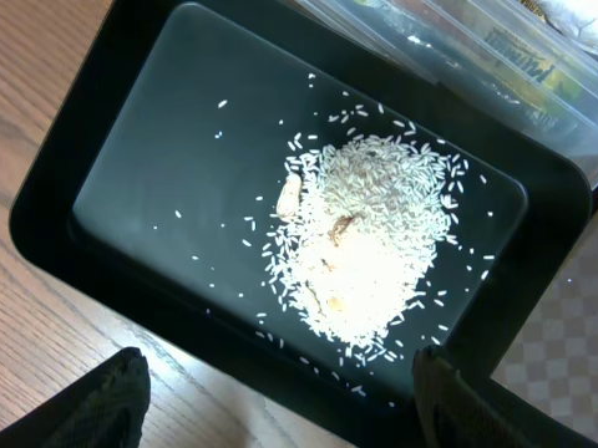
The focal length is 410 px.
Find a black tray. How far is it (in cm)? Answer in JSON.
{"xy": [117, 248], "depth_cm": 25.8}
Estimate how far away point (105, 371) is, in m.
0.080
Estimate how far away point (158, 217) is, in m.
0.255
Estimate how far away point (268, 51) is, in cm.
24.4
